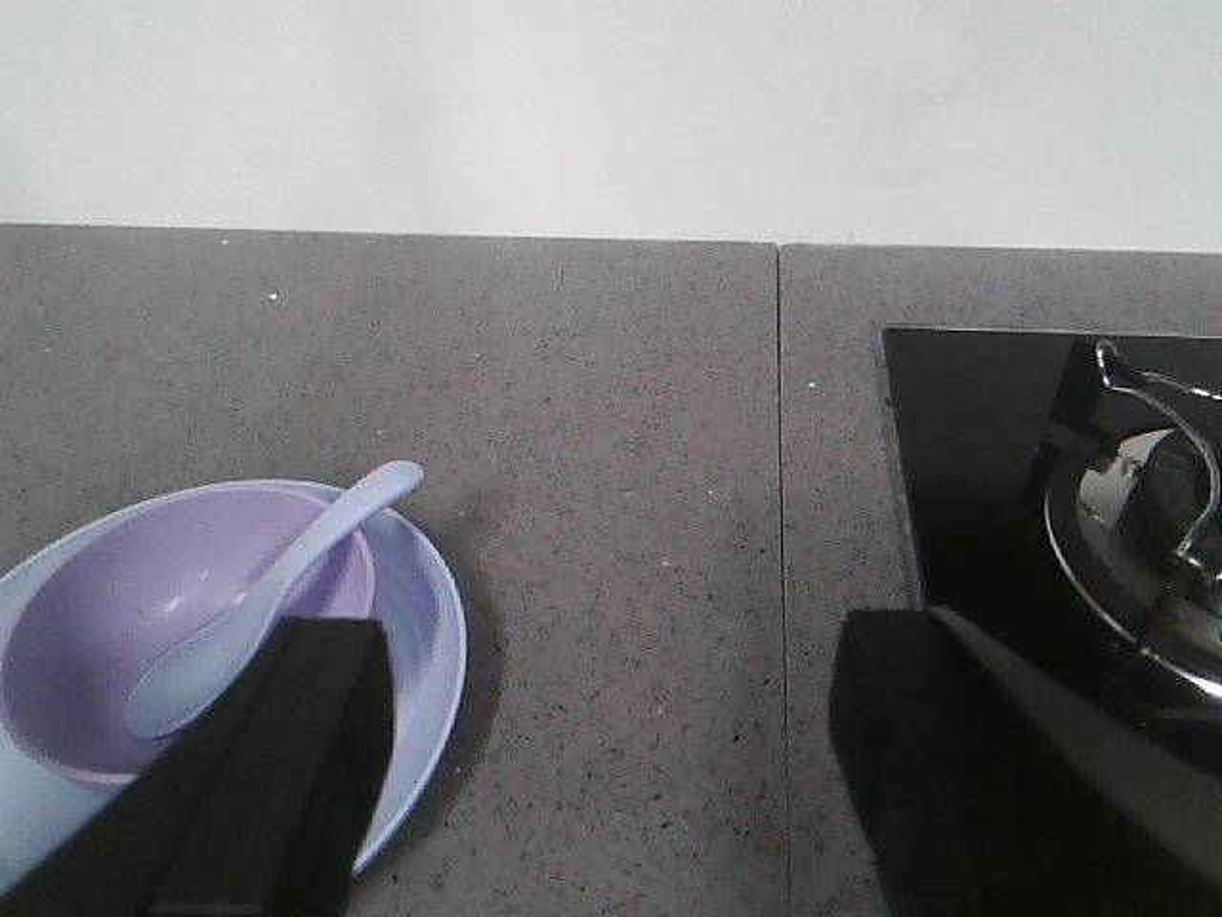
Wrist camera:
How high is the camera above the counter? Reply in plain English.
It's 0.339 metres up.

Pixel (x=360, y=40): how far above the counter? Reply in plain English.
It's 0.136 metres up.

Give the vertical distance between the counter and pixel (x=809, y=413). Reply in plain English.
Its height is 0.000 metres.

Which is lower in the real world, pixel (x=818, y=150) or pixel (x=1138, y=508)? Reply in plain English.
Pixel (x=1138, y=508) is lower.

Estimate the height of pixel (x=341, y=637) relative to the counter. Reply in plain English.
Its height is 0.258 metres.

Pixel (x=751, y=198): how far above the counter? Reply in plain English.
Its height is 0.032 metres.

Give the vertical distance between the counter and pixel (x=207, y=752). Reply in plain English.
It's 0.265 metres up.

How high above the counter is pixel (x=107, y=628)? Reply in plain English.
It's 0.028 metres up.

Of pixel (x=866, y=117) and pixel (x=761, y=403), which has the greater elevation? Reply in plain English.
Pixel (x=866, y=117) is higher.

